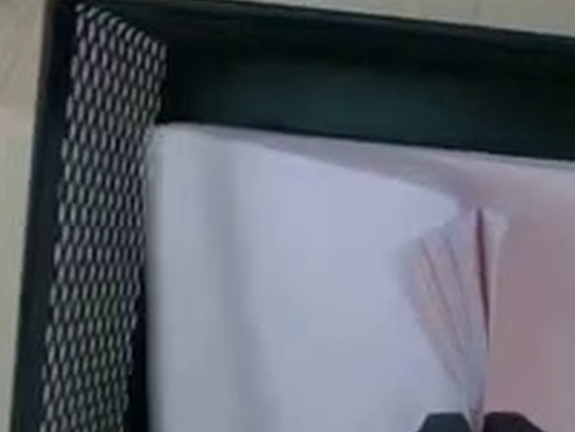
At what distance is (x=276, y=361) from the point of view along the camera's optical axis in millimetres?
133

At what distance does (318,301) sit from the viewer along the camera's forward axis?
0.127 m

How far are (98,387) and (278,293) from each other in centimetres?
4.0

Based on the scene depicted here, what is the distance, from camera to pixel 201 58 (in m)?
0.162

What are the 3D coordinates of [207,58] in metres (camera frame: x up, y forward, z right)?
(0.026, 0.162, -0.013)

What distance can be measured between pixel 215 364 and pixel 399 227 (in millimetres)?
40

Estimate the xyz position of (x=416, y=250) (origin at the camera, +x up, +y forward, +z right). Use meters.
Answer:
(-0.005, 0.118, 0.017)

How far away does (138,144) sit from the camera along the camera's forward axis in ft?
0.499

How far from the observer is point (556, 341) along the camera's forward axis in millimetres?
120

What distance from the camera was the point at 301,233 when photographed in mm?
128

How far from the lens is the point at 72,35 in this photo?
133mm

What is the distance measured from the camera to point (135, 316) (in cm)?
15.8

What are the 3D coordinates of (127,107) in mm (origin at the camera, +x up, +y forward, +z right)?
(17, 148, -25)

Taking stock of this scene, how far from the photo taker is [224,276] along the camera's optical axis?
0.139 metres
